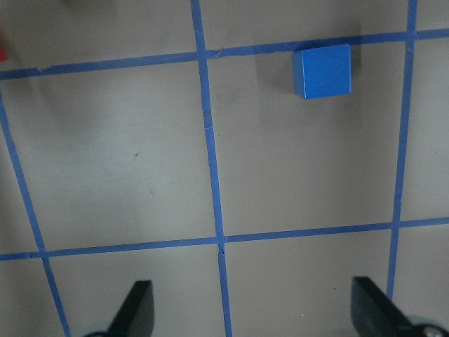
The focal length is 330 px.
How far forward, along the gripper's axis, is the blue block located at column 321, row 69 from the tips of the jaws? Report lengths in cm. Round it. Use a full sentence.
To be level with the blue block located at column 321, row 69, the gripper must still advance 19 cm.
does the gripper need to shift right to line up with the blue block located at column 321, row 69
Yes.
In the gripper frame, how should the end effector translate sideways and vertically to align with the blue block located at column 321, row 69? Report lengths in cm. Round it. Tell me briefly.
It's 8 cm right and 14 cm up.
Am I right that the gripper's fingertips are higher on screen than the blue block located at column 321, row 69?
No.
